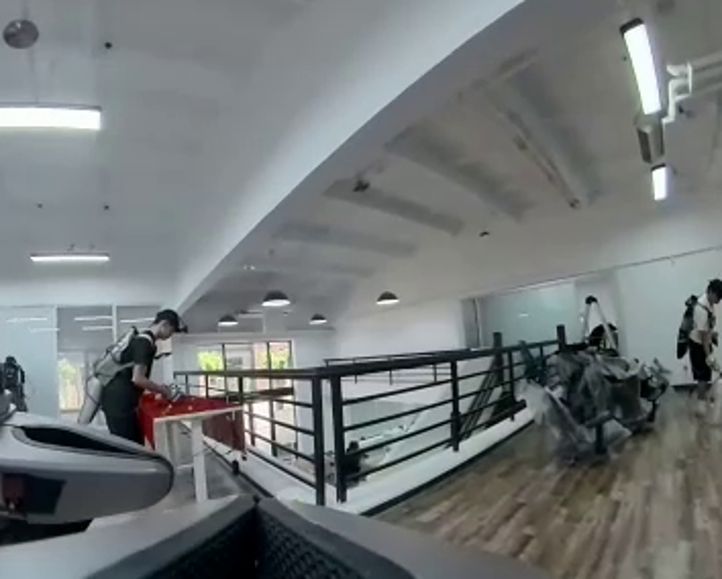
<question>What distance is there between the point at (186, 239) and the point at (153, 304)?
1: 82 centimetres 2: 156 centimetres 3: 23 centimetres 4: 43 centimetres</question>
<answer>2</answer>
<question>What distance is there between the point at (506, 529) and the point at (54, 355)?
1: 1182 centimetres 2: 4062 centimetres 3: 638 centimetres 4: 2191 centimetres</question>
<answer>3</answer>
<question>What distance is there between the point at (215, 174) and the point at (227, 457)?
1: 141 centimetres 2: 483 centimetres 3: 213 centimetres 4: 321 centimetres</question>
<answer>4</answer>
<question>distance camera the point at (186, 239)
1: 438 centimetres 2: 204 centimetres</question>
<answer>1</answer>
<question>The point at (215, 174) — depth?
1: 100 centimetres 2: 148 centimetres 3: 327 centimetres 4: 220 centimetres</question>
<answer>3</answer>
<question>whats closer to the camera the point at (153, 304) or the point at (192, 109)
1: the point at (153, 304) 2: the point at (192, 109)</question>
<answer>2</answer>
